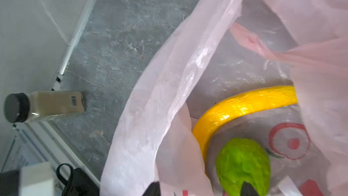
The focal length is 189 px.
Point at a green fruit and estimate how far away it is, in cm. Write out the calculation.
Position in the image: (243, 165)
Edges: (216, 172), (269, 164)
Span in the image = √((269 - 216)² + (172 - 164)²) = 54 px
Physical span ≈ 6.4 cm
Distance from the camera = focal length × physical span / span in the image = 189 × 6.4 / 54 = 22.4 cm
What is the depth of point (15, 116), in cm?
28.6
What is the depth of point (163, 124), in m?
0.15
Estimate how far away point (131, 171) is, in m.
0.18
